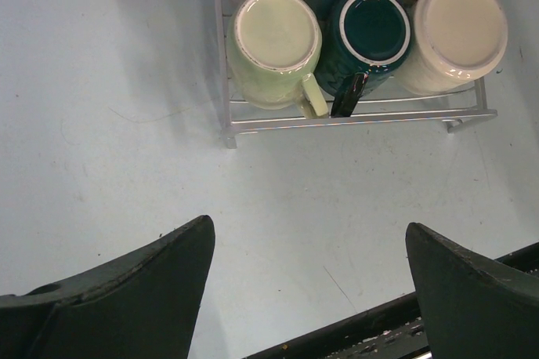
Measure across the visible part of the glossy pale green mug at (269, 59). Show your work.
Actual span: about 8.1 cm
Opposite edges: (229, 63), (318, 55)
Apparent span = sqrt((318 - 229)^2 + (63 - 55)^2) = 89 px
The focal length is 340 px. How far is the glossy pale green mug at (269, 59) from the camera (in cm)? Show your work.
Distance from the camera = focal length * actual span / apparent span = 340 * 8.1 / 89 = 30.9 cm
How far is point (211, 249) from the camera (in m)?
0.15
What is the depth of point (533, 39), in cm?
49.0
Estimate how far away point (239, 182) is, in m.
0.41
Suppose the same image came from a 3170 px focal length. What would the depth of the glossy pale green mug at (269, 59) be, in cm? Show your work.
Distance from the camera = focal length * actual span / apparent span = 3170 * 8.1 / 89 = 288.5 cm
